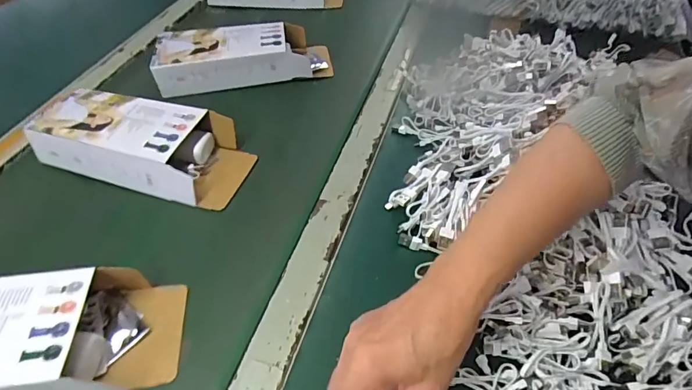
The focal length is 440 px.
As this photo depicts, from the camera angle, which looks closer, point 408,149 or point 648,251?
point 648,251

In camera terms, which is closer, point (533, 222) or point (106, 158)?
point (533, 222)

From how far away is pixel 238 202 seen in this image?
50.5 cm

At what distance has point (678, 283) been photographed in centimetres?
39.1

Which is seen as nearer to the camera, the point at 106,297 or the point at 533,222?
the point at 533,222

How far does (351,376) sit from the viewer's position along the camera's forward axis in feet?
0.927

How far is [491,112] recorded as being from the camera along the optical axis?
0.503 m

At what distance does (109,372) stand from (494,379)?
31.8 cm

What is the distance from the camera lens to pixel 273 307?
404mm

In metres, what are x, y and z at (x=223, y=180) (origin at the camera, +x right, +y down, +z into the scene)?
(-0.146, -0.018, 0.524)

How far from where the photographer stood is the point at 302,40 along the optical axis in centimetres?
70.3

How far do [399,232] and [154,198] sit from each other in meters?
0.284

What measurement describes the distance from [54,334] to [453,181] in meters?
0.384

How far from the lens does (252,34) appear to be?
0.650 m

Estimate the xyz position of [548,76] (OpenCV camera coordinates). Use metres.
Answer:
(0.247, -0.145, 0.536)

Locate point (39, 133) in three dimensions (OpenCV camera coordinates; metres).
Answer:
(-0.353, -0.071, 0.506)

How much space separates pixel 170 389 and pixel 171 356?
2.7 centimetres

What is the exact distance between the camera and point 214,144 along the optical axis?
55.3 centimetres

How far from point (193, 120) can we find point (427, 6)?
18.25 inches

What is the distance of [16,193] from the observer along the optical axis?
1.715 feet

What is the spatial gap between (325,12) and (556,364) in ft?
2.316

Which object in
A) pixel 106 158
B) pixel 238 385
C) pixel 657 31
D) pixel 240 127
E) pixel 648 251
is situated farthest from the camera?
pixel 657 31

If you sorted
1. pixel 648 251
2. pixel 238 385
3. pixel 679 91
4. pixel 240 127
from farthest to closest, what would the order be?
pixel 240 127 > pixel 648 251 > pixel 238 385 > pixel 679 91
